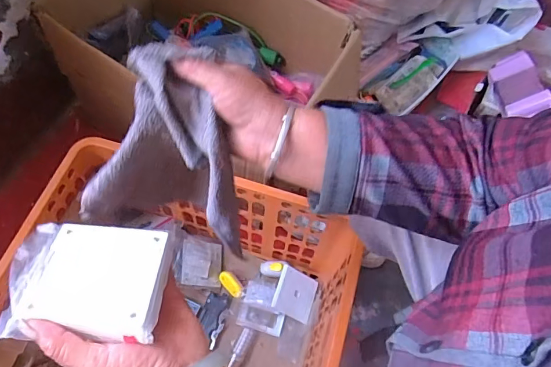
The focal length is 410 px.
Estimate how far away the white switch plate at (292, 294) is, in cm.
77.3
